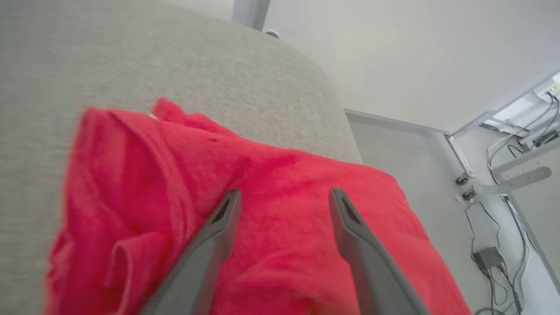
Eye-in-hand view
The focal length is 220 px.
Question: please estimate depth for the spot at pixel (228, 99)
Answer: Approximately 8.1 inches.

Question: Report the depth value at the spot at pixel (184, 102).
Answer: Depth: 7.2 inches.

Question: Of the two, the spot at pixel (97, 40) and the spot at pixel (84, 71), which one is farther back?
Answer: That would be the spot at pixel (97, 40).

